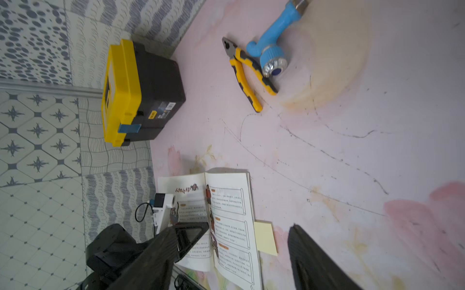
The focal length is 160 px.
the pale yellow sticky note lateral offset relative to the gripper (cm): 6 right
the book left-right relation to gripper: left
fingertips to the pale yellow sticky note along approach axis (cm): 14
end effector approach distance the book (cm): 26
